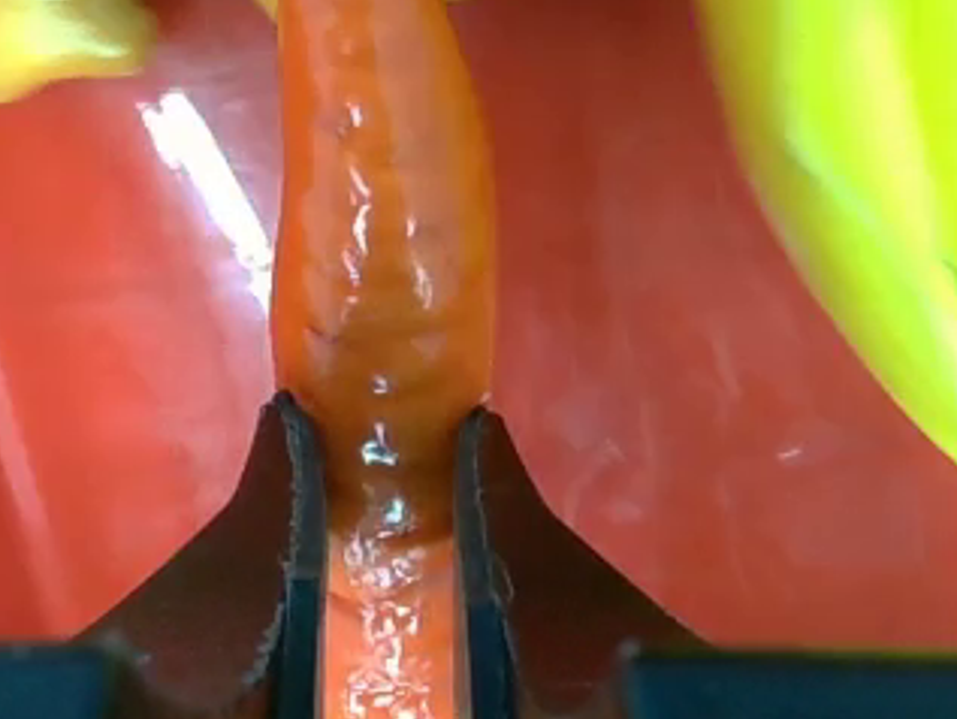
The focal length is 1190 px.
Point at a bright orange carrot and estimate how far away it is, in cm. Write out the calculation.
Position in the image: (381, 285)
Edge pixels: (273, 344), (490, 344)
Size in pixels = 490 − 273 = 217 px
Physical size ≈ 2.4 cm
Depth = focal length × physical size / size in pixels = 1190 × 2.4 / 217 = 13.2 cm
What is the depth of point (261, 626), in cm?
8.1
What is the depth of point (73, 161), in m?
0.205
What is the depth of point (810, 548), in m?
0.219
